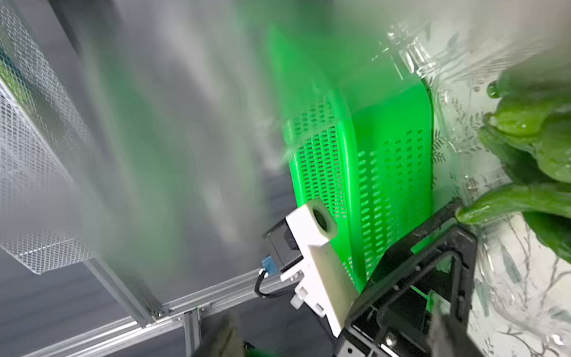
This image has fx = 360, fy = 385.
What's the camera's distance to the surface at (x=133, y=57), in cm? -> 51.5 centimetres
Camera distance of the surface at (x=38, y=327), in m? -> 0.901 metres
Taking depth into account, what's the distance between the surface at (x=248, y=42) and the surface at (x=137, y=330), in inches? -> 28.0 inches
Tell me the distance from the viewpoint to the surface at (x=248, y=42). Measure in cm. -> 53.7 centimetres
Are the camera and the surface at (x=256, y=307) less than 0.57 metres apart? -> no
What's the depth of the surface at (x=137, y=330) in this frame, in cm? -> 94.8 centimetres
